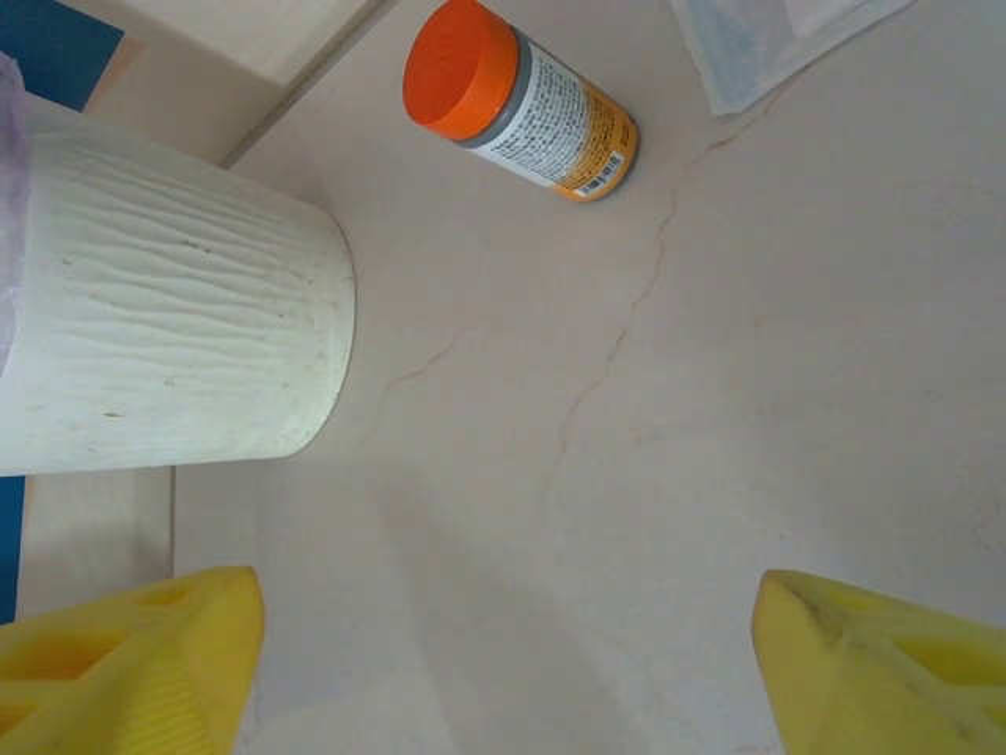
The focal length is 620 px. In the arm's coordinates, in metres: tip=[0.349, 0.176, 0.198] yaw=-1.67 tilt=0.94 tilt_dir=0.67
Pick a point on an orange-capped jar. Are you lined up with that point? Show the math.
Orange-capped jar: at (483, 87)
Spot straight below the gripper: (848, 526)
Error right in the image ≈ -0.087 m
Error up in the image ≈ 0.164 m
Image right, in the arm's axes = (cos(yaw), sin(yaw)) = (cos(-1.67), sin(-1.67)) = (-0.099, -0.995)
Image up, in the arm's axes = (-sin(yaw), cos(yaw)) = (0.995, -0.099)
Move = error right × image right + error up × image up = -0.087 × (-0.099, -0.995) + 0.164 × (0.995, -0.099) = (0.172, 0.070) m
New position = tip + move = (0.349, 0.176) + (0.172, 0.070) = (0.521, 0.246) m
Distance to move = √(0.172² + 0.070²) = 0.186 m
Lined up (within 0.02 m)? 0.186 ≥ 0.02, so no
